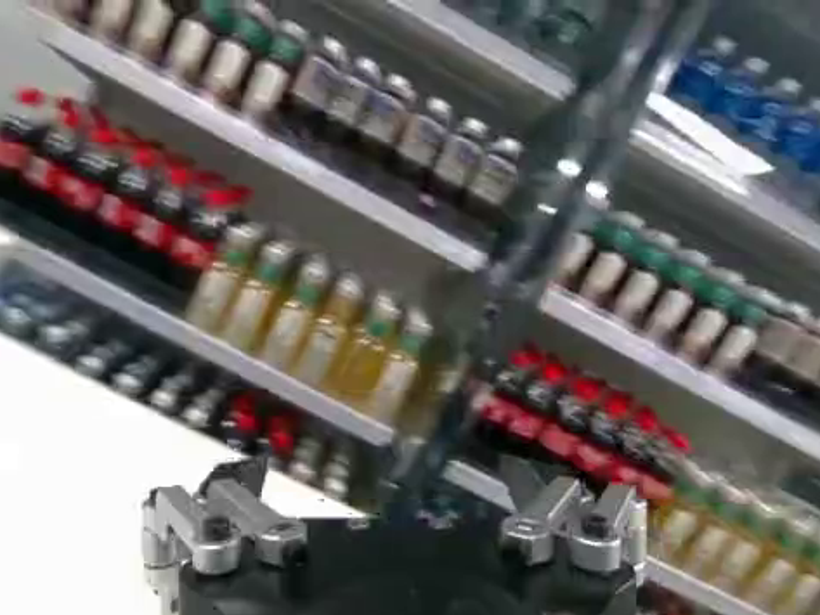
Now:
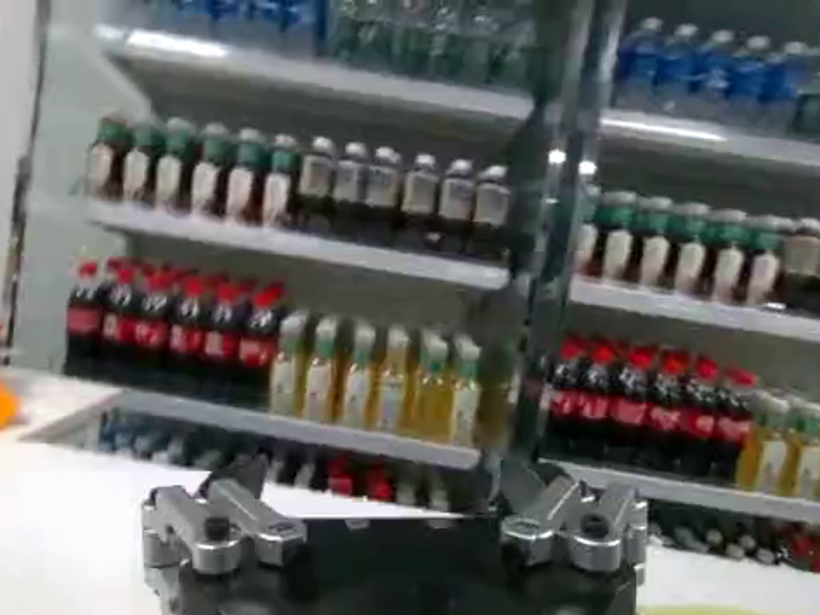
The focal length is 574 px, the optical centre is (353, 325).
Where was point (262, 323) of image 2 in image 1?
[209, 223]
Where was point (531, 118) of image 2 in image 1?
[566, 103]
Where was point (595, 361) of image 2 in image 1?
[541, 378]
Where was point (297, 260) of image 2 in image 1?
[272, 173]
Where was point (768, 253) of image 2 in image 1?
[748, 327]
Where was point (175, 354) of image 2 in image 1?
[103, 226]
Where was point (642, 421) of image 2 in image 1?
[567, 453]
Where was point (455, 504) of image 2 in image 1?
[355, 477]
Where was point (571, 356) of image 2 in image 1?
[519, 364]
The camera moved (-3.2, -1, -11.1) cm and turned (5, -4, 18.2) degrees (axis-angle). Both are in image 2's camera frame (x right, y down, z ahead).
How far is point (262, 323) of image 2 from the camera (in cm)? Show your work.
In image 1: (209, 223)
Lens distortion: small
With the camera's turn undone = (209, 223) rotated by (-5, 4, -18.2) degrees = (235, 317)
Parallax in x = 235 - 262 = -27 px
Pixels from centre = 235 - 353 = -118 px
Depth = (focal length * move right - pixels from centre * move ahead) / parallax = (574 * (-3.2) - (-118) * (-11.1)) / (-27) = (-1836.8 - 1309.8) / (-27) = -3146.6 / (-27) = 116.5 cm
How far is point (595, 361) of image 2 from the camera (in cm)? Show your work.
In image 1: (541, 378)
Lens distortion: small
With the camera's turn undone = (541, 378) rotated by (-5, 4, -18.2) degrees = (603, 360)
Parallax in x = 603 - 595 = 8 px, too small to triangulate
Depth by eye ~ 116.0 cm
